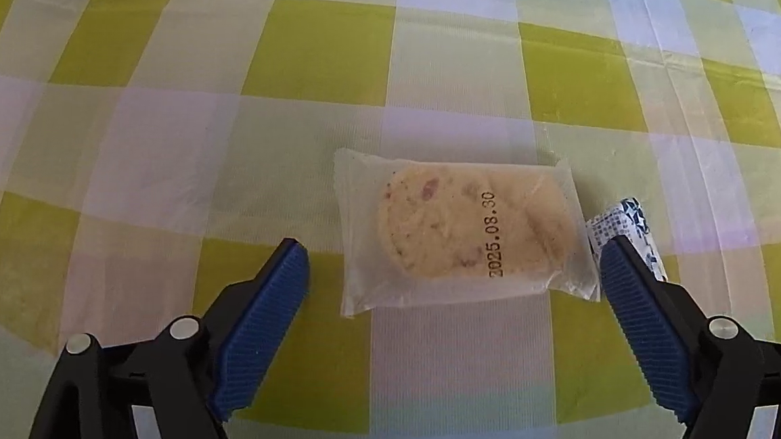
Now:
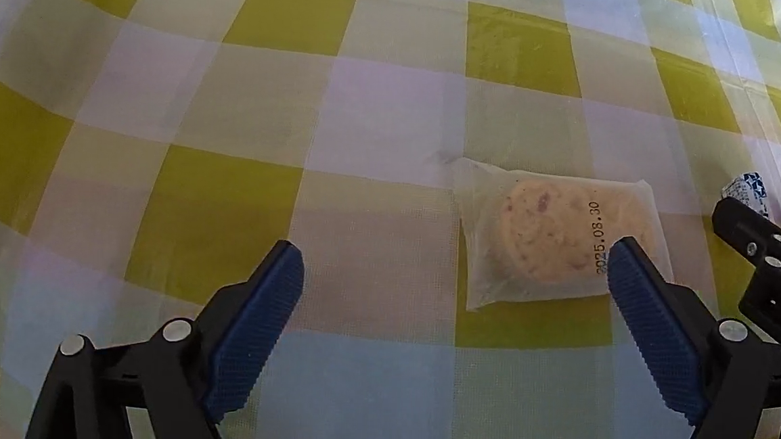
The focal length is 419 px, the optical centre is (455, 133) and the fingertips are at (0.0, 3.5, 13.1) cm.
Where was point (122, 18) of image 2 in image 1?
out of view
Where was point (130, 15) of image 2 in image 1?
out of view
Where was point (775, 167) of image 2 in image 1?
[698, 173]
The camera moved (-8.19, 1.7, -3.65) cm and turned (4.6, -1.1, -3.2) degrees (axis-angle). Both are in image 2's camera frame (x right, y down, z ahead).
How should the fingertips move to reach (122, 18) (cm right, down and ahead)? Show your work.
Same point in image 1: out of view, so can't triangulate
Estimated depth: about 14.7 cm
Right of the camera: about -15.9 cm
Down from the camera: about -5.5 cm
From the fingertips = (right, down, depth) - fingertips = (-15.9, -5.5, 14.7) - (0.0, 3.5, 13.1) = (-15.9, -9.0, 1.6) cm
Between the fingers? no
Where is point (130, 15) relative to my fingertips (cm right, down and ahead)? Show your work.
Same point in image 1: out of view, so can't triangulate
Estimated depth: about 15.0 cm
Right of the camera: about -15.6 cm
Down from the camera: about -5.7 cm
From the fingertips = (right, down, depth) - fingertips = (-15.6, -5.7, 15.0) - (0.0, 3.5, 13.1) = (-15.6, -9.2, 1.9) cm
Between the fingers? no
